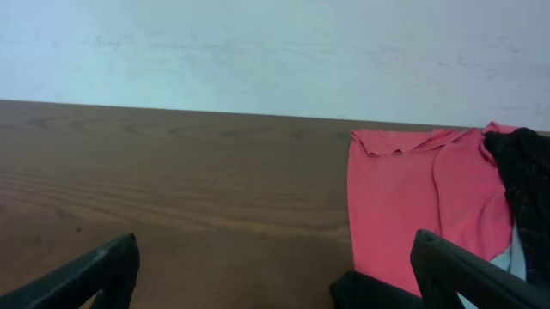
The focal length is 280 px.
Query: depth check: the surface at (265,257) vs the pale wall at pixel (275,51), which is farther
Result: The pale wall at pixel (275,51) is farther.
